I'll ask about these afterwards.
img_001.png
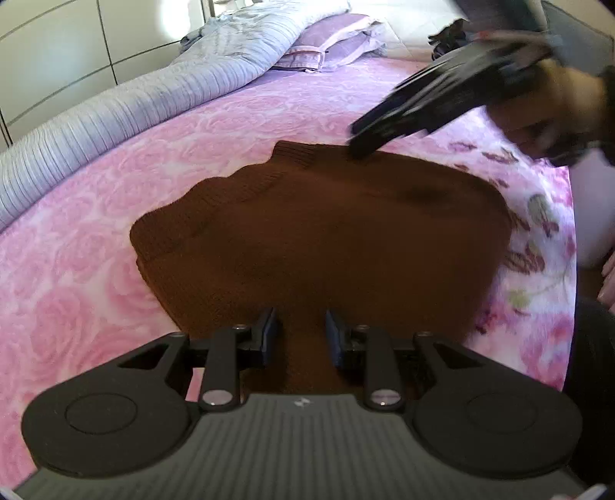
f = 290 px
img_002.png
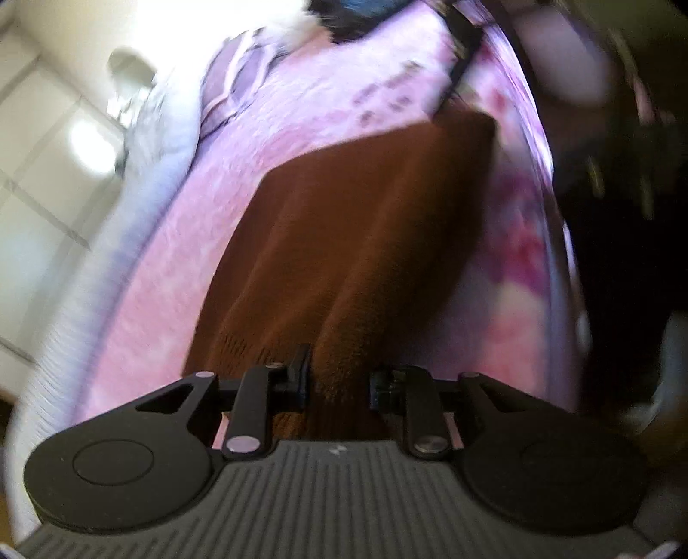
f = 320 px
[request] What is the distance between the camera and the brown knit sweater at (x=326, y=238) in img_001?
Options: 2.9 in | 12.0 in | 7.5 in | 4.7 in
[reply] 7.5 in
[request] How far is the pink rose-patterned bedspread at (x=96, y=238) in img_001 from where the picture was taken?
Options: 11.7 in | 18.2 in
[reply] 11.7 in
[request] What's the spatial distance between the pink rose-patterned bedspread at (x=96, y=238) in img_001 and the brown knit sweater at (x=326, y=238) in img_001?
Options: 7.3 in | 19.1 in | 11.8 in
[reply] 11.8 in
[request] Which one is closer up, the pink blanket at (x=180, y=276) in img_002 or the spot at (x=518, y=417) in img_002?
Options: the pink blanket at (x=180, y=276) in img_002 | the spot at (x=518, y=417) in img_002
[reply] the spot at (x=518, y=417) in img_002
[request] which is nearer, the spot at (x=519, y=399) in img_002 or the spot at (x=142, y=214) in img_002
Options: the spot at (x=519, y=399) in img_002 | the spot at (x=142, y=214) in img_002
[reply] the spot at (x=519, y=399) in img_002
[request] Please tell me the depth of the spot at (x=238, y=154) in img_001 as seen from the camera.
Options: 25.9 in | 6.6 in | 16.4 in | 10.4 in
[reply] 16.4 in
